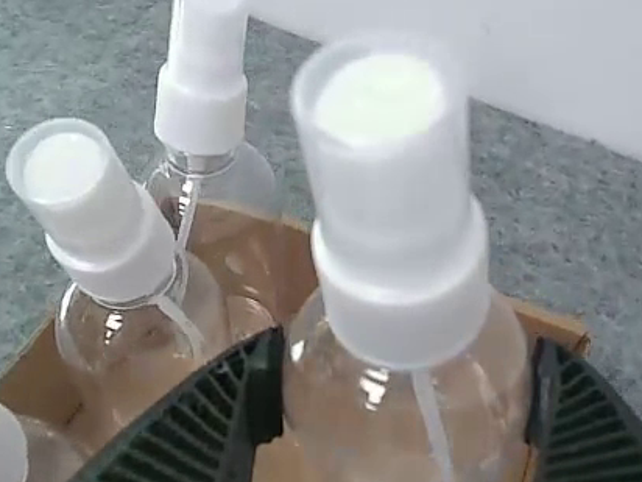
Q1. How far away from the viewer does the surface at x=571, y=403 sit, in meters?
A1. 0.106 meters.

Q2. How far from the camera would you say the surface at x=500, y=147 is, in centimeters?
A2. 36.4 centimeters from the camera.

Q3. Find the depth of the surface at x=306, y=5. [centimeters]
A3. The depth is 41.0 centimeters.

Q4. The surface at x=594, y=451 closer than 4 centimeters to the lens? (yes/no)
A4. no

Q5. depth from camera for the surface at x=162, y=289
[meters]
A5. Approximately 0.161 meters.

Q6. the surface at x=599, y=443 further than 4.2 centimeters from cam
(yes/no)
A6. yes

